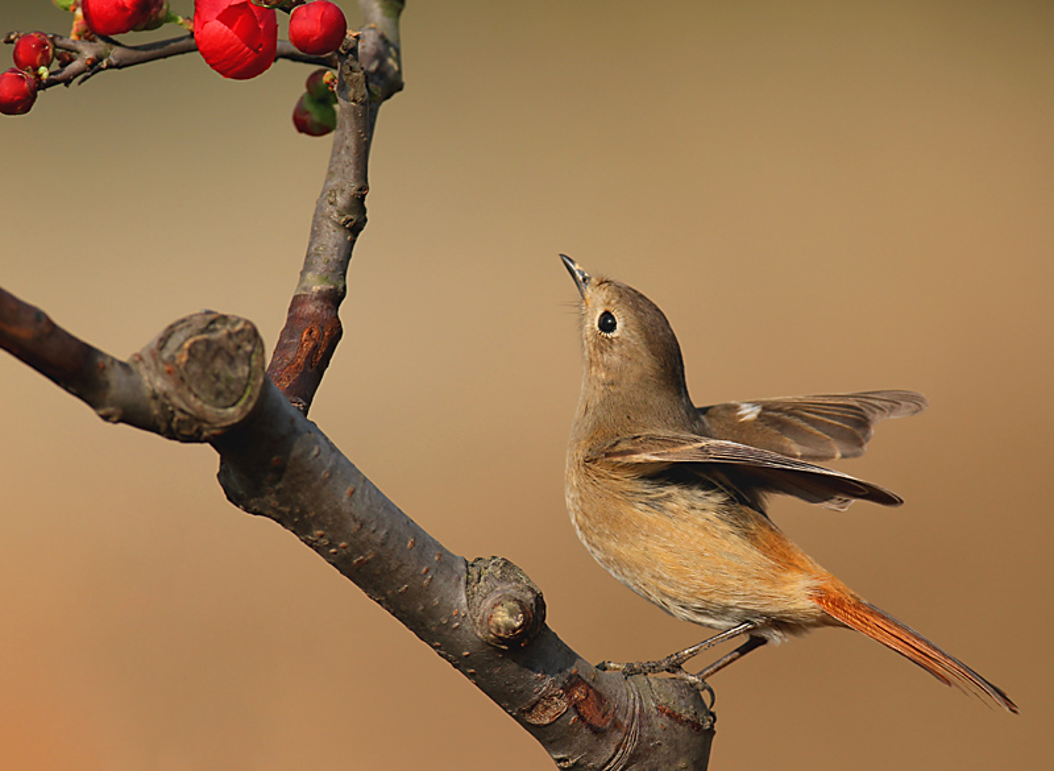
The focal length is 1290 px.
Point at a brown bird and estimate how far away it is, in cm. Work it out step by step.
Pixel: (716, 492)
Opposite edges: (561, 255), (1016, 709)
Apparent size = sqrt((1016 - 561)^2 + (709 - 255)^2) = 643 px
Actual size ≈ 13.7 cm
Distance from the camera = focal length * actual size / apparent size = 1290 * 13.7 / 643 = 27.5 cm
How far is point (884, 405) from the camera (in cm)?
31.3
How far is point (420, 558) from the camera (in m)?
0.200
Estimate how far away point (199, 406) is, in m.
0.168
